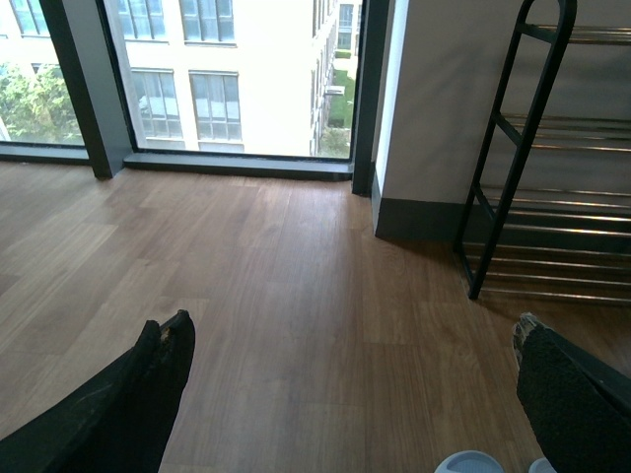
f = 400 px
Q: Camera-to-surface at (259,324) range? Report lengths in cm.
A: Roughly 78.0 cm
Q: Guess how far the surface at (185,132) is from the lens. Report lengths in cm.
A: Roughly 147.0 cm
Q: For this image, determine the depth of the surface at (235,258). Report lengths in cm.
A: Roughly 96.6 cm
Q: Please tell me the depth of the surface at (362,17) as seen from the camera. Report lengths in cm.
A: Roughly 108.5 cm
Q: If you measured from the camera, would the surface at (197,339) or the surface at (180,25) be closer?
A: The surface at (197,339)
